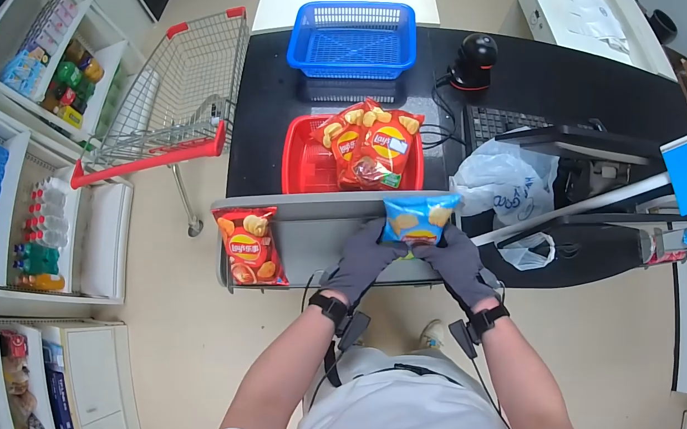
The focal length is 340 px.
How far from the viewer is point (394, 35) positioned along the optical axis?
844mm

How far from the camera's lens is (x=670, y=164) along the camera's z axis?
1.071 feet

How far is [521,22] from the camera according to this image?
4.110 feet

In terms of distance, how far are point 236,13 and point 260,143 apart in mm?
770

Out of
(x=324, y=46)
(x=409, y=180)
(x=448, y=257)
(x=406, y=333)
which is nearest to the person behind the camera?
(x=448, y=257)

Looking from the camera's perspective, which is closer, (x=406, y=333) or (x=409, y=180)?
(x=409, y=180)

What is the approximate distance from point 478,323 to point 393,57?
671mm

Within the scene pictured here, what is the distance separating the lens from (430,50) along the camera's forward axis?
2.784ft

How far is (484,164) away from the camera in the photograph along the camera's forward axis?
0.661 m

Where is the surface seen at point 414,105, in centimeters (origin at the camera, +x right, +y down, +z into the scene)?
(17.0, -27.3, 80.8)

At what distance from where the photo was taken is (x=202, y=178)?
1547 mm

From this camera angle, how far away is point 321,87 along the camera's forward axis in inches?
32.67

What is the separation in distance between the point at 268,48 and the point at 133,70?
4.633 feet

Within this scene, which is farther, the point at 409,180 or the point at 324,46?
the point at 324,46

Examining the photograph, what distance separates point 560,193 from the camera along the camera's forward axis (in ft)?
2.245

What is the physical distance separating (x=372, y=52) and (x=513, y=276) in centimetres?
67.3

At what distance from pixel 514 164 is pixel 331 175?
1.310 ft

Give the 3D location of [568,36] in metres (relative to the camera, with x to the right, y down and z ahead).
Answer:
(0.855, -0.740, 1.001)

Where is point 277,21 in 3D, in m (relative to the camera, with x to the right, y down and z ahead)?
(-0.209, -0.562, 0.869)

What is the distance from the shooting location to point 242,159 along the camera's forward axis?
802mm

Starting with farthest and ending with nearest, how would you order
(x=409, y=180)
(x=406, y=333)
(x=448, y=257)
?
(x=406, y=333)
(x=409, y=180)
(x=448, y=257)

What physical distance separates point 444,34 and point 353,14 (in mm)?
265

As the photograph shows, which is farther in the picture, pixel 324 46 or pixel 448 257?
pixel 324 46
